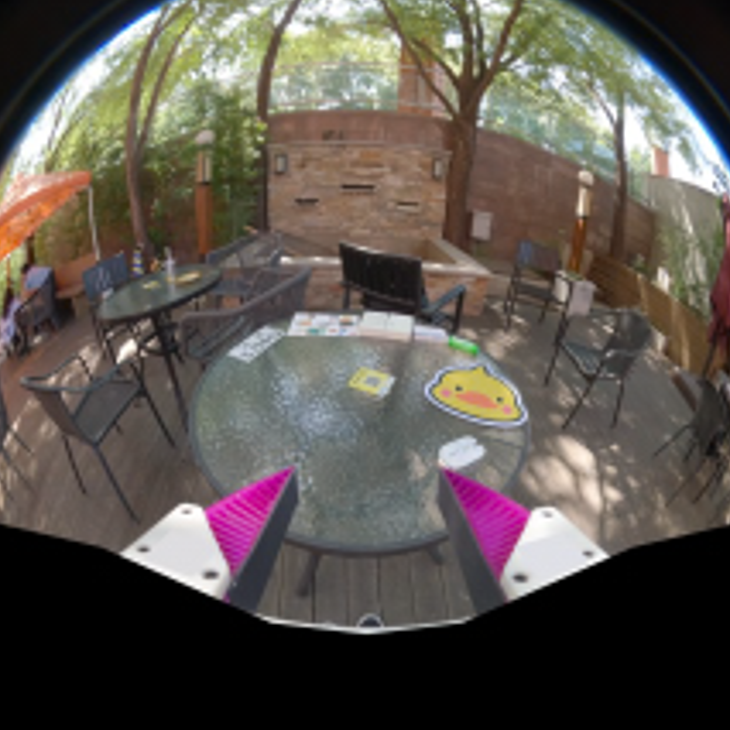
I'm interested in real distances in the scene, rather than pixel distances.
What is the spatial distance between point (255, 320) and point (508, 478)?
100.2cm

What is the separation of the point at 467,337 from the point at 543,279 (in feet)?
7.238

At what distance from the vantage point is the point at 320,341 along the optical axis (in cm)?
83.7

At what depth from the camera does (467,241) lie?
4.229 meters

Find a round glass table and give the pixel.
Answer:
(327,443)

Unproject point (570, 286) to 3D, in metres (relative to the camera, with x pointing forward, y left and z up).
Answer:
(2.273, -1.946, 0.743)

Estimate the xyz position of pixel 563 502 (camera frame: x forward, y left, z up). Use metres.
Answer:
(1.126, -0.989, -0.688)

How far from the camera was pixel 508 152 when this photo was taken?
345.1 centimetres

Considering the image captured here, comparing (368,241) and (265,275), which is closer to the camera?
(265,275)

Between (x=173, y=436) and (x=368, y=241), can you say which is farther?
(x=368, y=241)

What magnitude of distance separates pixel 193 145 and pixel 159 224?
1.435 m

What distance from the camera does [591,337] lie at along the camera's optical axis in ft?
8.979

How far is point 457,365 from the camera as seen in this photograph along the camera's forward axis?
76.9 centimetres

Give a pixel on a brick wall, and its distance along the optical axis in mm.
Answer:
[361, 169], 3548 mm

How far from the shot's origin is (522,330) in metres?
2.700

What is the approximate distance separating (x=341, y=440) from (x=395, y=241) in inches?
162.00

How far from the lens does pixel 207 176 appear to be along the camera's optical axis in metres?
2.648

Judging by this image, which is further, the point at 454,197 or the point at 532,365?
the point at 454,197

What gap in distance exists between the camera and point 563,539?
0.073 metres
